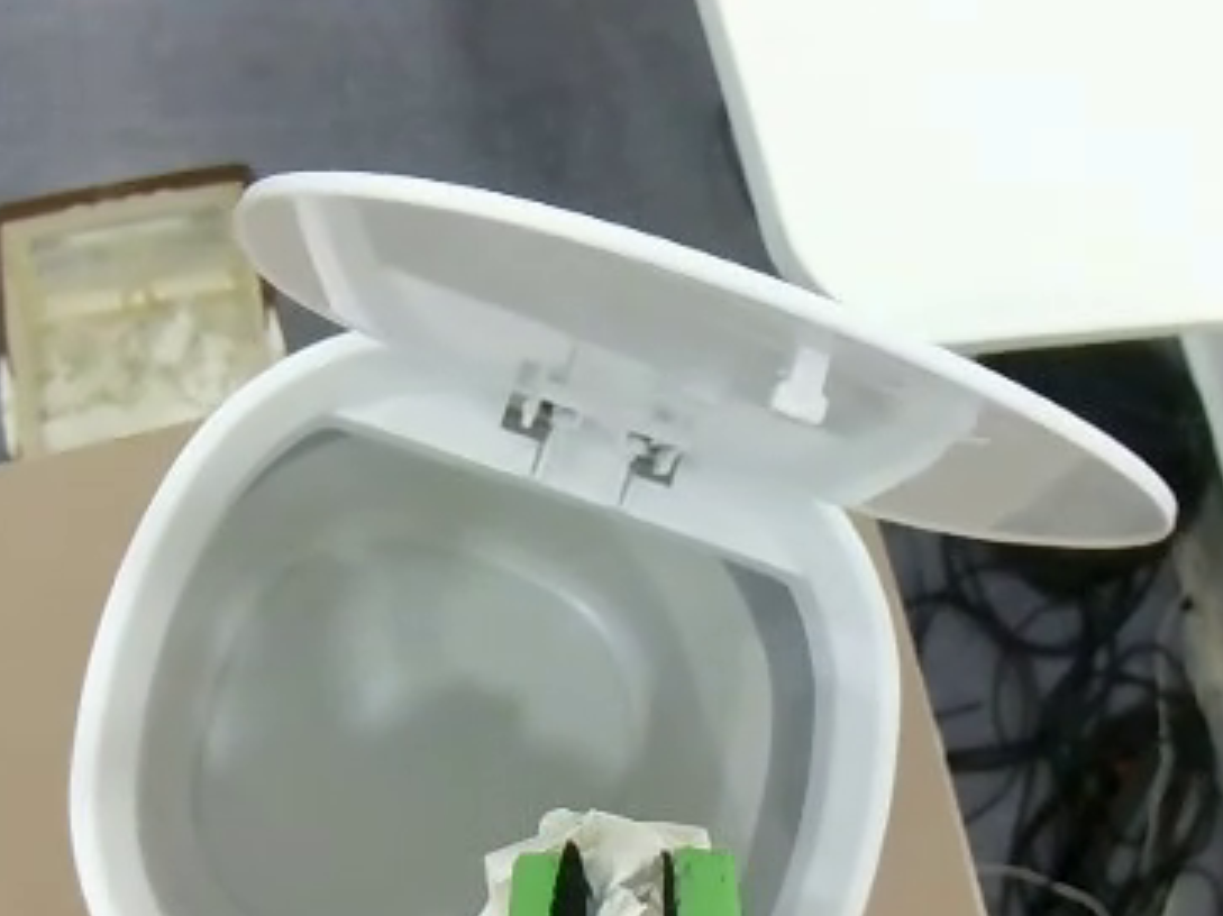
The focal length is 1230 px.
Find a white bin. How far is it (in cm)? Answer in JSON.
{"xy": [513, 557], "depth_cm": 32.2}
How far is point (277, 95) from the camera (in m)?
1.243
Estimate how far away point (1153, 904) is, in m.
1.379
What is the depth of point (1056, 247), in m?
0.418
